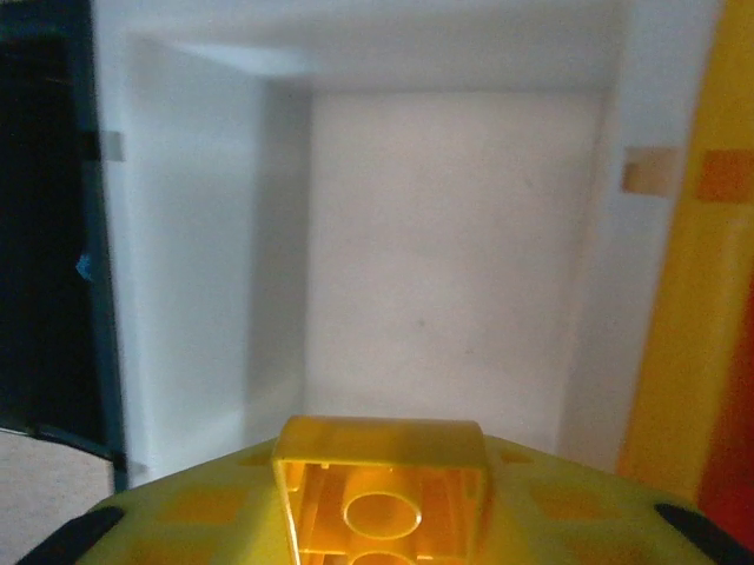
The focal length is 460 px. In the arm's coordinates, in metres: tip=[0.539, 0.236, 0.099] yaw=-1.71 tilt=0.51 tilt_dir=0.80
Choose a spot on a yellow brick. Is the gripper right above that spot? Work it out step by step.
Yellow brick: pixel (379, 496)
Going straight down, the gripper lands at: (385, 458)
Gap right in the image ≈ 0.007 m
Gap up in the image ≈ 0.003 m
Image right, in the arm's axes = (cos(yaw), sin(yaw)) = (cos(-1.71), sin(-1.71)) = (-0.139, -0.990)
Image up, in the arm's axes = (-sin(yaw), cos(yaw)) = (0.990, -0.139)
Move = gap right × image right + gap up × image up = 0.007 × (-0.139, -0.990) + 0.003 × (0.990, -0.139) = (0.002, -0.007) m
Target = tip + move = (0.539, 0.236) + (0.002, -0.007) = (0.541, 0.229) m
Length of the move = √(0.002² + (-0.007)²) = 0.007 m
Lined up (within 0.02 m)? 0.007 < 0.02, so yes
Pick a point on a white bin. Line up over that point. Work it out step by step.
White bin: pixel (460, 236)
Going straight down, the gripper lands at: (385, 458)
Gap right in the image ≈ -0.005 m, after correcting for the viewing angle (in raw pixels, the point is right of the landing spot)
Gap up in the image ≈ 0.041 m
Image right, in the arm's axes = (cos(yaw), sin(yaw)) = (cos(-1.71), sin(-1.71)) = (-0.139, -0.990)
Image up, in the arm's axes = (-sin(yaw), cos(yaw)) = (0.990, -0.139)
Move = gap right × image right + gap up × image up = -0.005 × (-0.139, -0.990) + 0.041 × (0.990, -0.139) = (0.041, -0.001) m
Target = tip + move = (0.539, 0.236) + (0.041, -0.001) = (0.580, 0.235) m
Length of the move = √(0.041² + (-0.001)²) = 0.041 m
Lined up already (within 0.02 m)? 0.041 ≥ 0.02, so no
